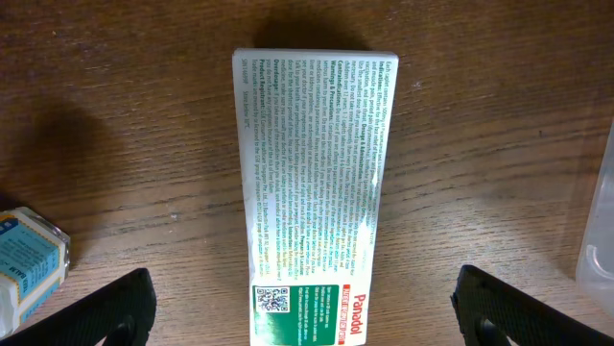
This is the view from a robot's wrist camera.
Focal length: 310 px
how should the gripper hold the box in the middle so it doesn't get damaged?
gently, by its sides, without crushing it
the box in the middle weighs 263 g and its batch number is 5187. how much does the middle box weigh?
263 g
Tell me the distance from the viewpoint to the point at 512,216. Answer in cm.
15 centimetres
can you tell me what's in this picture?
a tall white box covered in small print stands on a dark wooden surface between two dark gripper fingers, with other items partly in view at the left and right edges.
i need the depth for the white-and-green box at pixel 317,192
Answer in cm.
11 centimetres
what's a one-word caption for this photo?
packaging
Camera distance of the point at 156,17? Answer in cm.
11 centimetres
